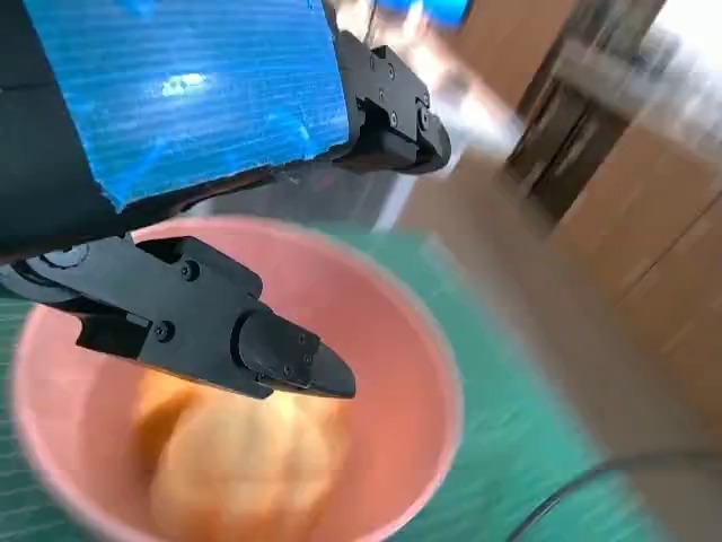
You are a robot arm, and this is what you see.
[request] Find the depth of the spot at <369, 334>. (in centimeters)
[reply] 26.8 cm.
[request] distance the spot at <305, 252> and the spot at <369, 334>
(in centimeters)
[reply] 6.3 cm.
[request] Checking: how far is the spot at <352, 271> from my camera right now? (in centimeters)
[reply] 26.9 cm.
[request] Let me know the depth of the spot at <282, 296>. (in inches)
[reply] 10.8 in.
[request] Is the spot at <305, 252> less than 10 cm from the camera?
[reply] No.
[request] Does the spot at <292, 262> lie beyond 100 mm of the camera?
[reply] Yes.
